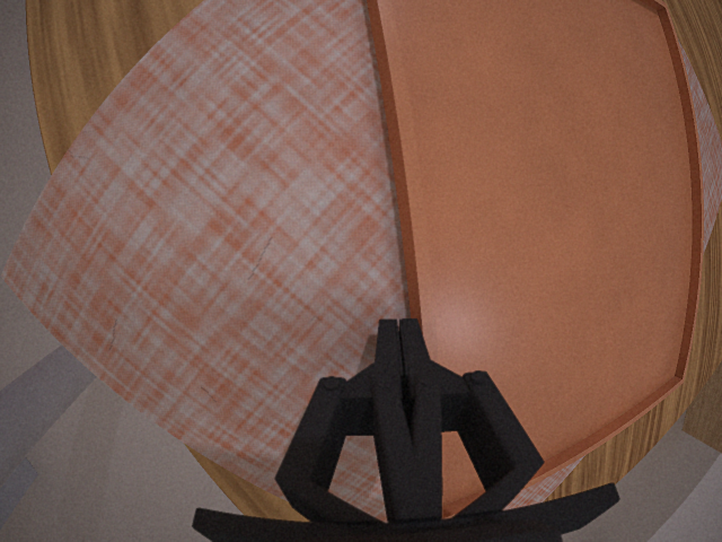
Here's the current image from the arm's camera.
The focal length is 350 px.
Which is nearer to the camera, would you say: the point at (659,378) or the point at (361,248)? point at (361,248)
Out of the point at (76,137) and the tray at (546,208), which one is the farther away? tray at (546,208)
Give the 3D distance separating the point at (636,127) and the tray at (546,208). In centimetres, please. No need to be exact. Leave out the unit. 10
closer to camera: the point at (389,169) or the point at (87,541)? point at (389,169)
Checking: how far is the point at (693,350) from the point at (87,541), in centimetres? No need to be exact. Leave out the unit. 188
